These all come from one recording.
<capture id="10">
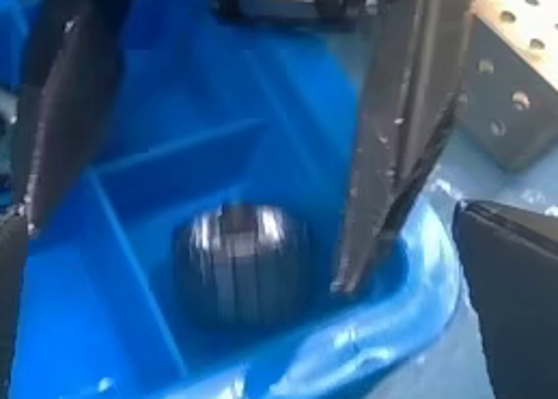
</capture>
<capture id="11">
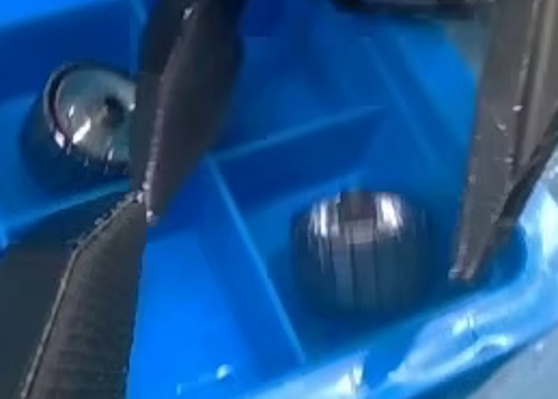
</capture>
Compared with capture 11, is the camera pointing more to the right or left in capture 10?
right
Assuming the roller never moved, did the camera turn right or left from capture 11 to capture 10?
right
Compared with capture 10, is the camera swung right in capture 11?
no
